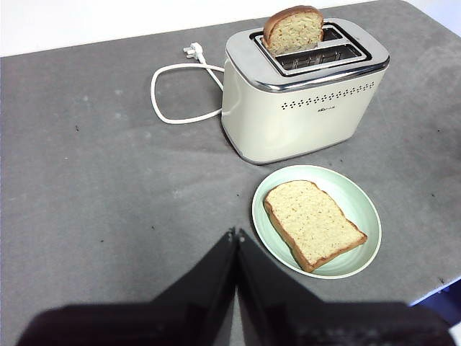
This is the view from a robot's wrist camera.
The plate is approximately 19.5 cm in width.
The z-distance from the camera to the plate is 51.9 cm.
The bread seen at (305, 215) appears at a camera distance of 49.6 cm.
